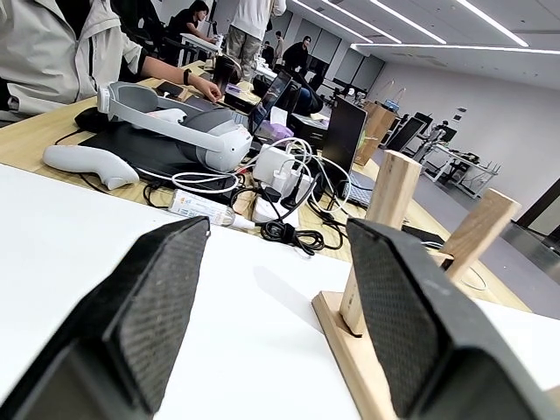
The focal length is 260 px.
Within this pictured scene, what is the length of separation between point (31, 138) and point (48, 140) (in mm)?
25

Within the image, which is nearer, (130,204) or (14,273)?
(14,273)

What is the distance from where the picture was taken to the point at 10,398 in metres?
0.039

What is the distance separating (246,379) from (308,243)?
29.5cm

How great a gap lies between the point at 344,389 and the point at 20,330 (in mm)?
321

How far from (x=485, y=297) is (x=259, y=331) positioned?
622mm

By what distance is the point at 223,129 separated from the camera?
1.765 ft

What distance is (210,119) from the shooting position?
1.713 feet

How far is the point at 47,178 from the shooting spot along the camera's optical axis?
0.395 m

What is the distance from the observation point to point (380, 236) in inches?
2.93

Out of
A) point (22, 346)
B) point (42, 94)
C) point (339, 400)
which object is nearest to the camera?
point (22, 346)

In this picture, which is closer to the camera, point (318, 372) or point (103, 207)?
point (318, 372)

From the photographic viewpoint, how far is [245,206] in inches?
21.65

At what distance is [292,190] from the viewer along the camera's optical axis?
557 mm

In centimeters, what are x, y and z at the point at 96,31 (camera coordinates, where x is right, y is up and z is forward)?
(-53.6, 54.5, 77.0)

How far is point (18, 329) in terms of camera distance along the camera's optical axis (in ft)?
0.744

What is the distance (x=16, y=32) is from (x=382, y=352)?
38.34 inches

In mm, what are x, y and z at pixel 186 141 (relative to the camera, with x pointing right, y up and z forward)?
(-174, 144, 499)

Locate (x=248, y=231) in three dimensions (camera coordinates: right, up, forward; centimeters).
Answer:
(-5.8, -2.5, 48.7)

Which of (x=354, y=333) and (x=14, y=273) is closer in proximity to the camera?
(x=14, y=273)

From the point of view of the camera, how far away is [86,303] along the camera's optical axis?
0.054 metres

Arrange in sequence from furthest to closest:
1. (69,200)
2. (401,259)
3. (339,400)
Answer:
(69,200) > (339,400) > (401,259)

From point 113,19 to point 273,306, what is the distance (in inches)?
38.40
